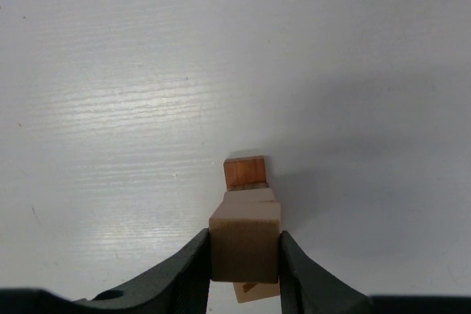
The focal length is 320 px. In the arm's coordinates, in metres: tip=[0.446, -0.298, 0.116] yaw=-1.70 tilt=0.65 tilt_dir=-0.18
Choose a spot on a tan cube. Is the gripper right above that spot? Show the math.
Tan cube: at (245, 243)
Where the gripper would land: (245, 233)
Offset right in the image ≈ 0.001 m
Offset up in the image ≈ 0.001 m
Image right, in the arm's axes = (cos(yaw), sin(yaw)) = (cos(-1.70), sin(-1.70)) = (-0.129, -0.992)
Image up, in the arm's axes = (-sin(yaw), cos(yaw)) = (0.992, -0.129)
Move = offset right * image right + offset up * image up = 0.001 * (-0.129, -0.992) + 0.001 * (0.992, -0.129) = (0.001, -0.001) m
New position = tip + move = (0.446, -0.298) + (0.001, -0.001) = (0.447, -0.299) m
Distance to move = sqrt(0.001^2 + (-0.001)^2) = 0.001 m
Lined up (within 0.02 m)? 0.001 < 0.02, so yes
